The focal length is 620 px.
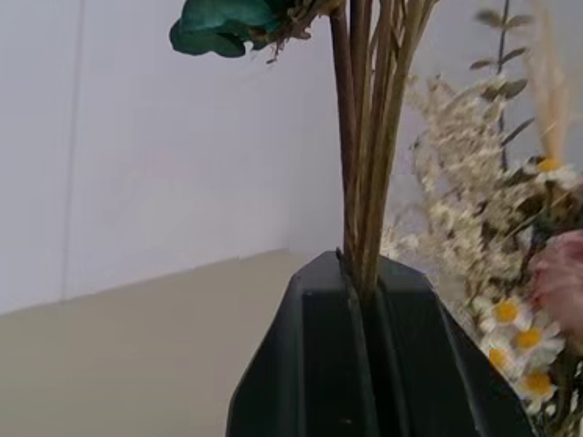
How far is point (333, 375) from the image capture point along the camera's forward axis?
66 mm

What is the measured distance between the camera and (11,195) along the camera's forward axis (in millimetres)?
586

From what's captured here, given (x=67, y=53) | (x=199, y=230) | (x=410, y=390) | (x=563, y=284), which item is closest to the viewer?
(x=410, y=390)

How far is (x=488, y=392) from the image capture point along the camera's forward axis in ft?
0.219

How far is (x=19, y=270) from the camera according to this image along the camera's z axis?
613 millimetres

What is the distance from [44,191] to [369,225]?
0.587 m

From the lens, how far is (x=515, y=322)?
0.705ft

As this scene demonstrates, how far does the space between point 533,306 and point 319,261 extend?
15.5 centimetres

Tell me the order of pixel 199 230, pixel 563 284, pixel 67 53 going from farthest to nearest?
pixel 199 230, pixel 67 53, pixel 563 284

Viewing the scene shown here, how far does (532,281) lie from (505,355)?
0.028m

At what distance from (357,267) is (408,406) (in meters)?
0.024

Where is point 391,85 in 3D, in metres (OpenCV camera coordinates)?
(0.014, -0.018, 0.084)

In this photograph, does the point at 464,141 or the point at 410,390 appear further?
the point at 464,141

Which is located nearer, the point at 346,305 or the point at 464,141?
the point at 346,305

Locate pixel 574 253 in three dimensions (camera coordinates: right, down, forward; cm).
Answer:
(9.9, 1.2, 21.4)

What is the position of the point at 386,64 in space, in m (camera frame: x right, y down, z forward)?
(0.013, -0.021, 0.085)

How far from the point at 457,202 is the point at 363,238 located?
0.510ft

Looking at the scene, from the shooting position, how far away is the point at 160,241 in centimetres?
73.7

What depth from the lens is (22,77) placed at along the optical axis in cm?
56.0

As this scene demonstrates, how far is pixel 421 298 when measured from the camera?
78mm

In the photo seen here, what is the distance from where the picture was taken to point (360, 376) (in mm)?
67

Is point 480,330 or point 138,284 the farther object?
point 138,284

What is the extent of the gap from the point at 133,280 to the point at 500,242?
0.566 m
